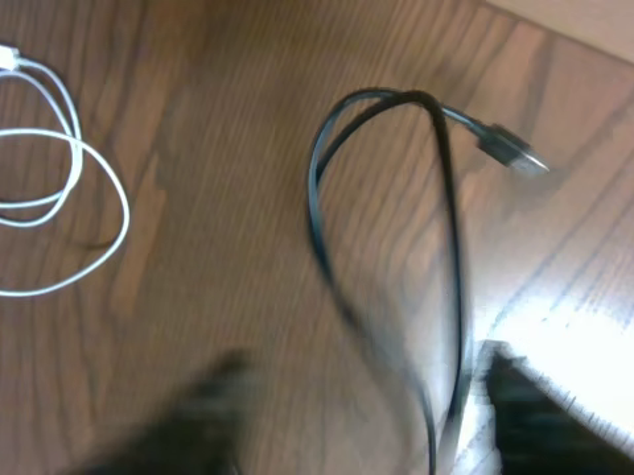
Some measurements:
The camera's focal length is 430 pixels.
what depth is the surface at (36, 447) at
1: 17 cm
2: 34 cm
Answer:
2
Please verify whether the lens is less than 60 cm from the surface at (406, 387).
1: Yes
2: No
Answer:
1
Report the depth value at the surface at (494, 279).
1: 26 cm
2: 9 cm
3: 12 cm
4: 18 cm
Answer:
1
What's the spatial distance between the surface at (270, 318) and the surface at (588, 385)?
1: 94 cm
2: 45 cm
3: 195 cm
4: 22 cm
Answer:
4
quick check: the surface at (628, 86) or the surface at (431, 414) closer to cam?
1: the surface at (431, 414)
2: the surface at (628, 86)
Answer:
2
